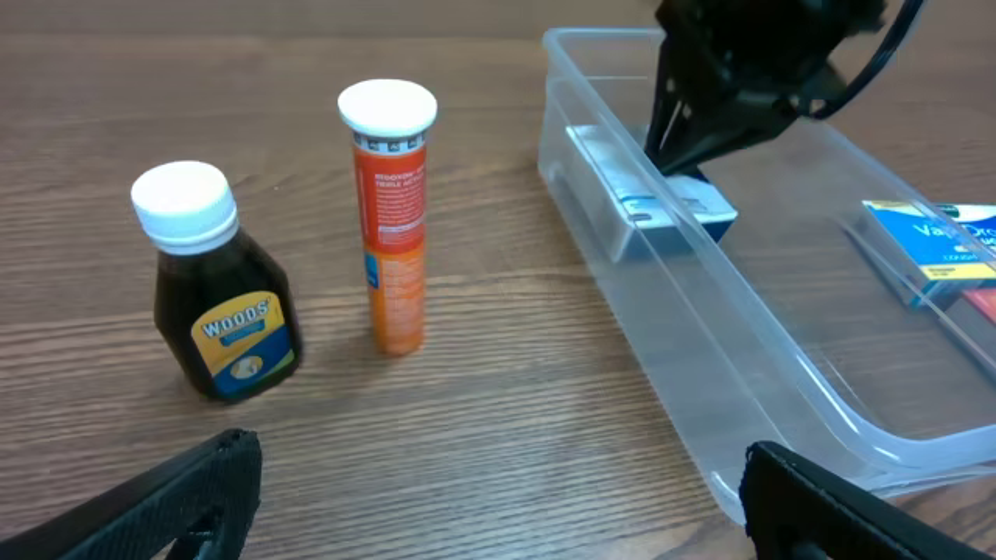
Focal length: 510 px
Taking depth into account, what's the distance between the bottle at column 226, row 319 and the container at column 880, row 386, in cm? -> Close to 33.6 centimetres.
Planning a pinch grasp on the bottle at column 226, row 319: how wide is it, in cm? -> 4.5 centimetres
